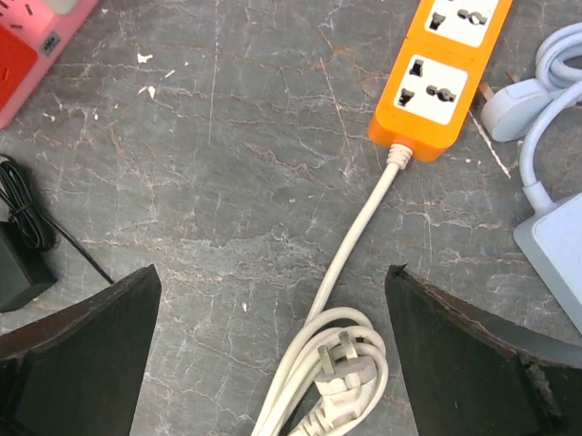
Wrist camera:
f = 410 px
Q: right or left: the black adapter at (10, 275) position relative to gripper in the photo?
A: Left.
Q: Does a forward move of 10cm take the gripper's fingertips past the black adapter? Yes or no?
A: Yes.
